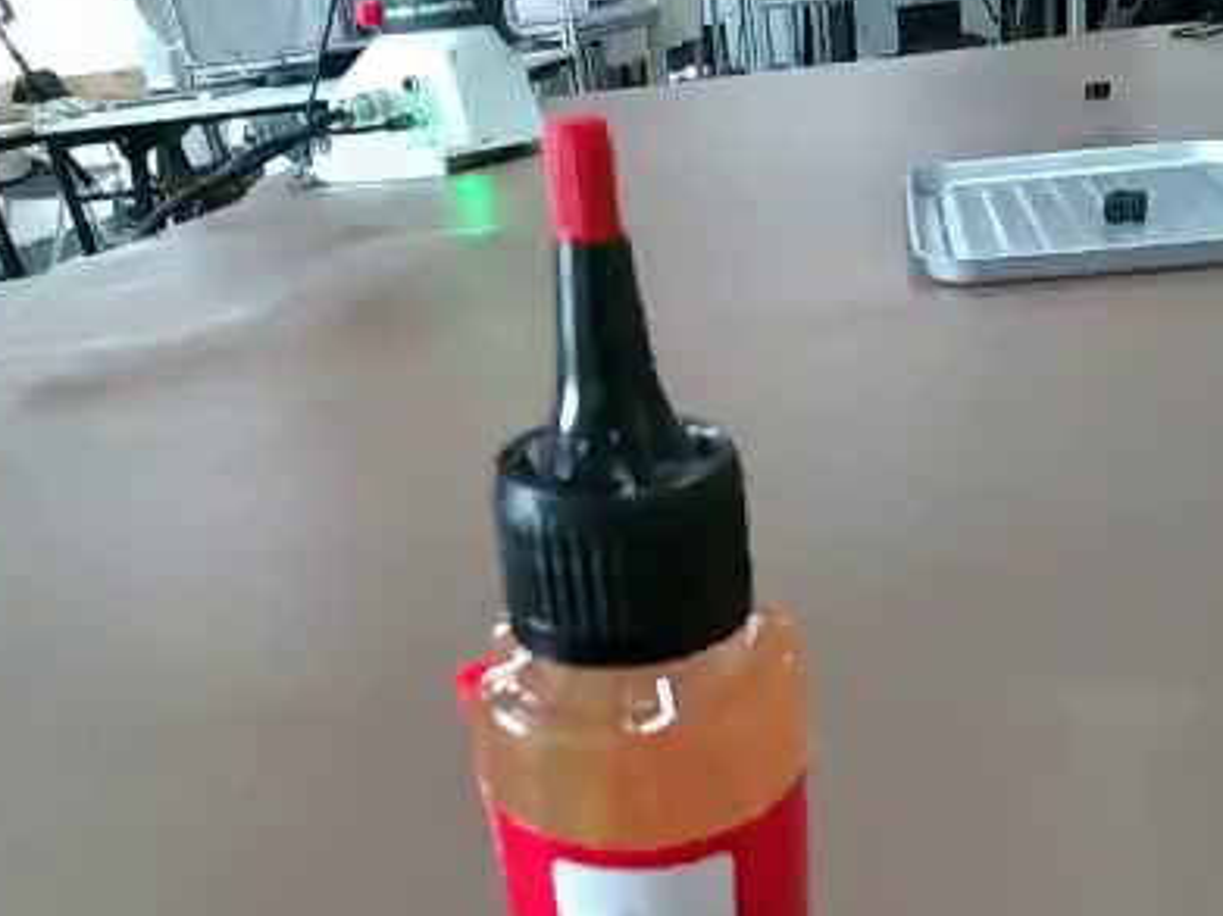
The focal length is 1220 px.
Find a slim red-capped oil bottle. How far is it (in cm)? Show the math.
Location: (642, 701)
Endpoints: (477, 719), (802, 710)
Span in pixels = √((802 - 477)² + (719 - 710)²) = 325 px
True span ≈ 2.9 cm
Distance = focal length · true span / span in pixels = 1220 · 2.9 / 325 = 10.9 cm
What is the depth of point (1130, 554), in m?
0.300
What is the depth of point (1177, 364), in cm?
42.2
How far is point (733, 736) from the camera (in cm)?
10.6
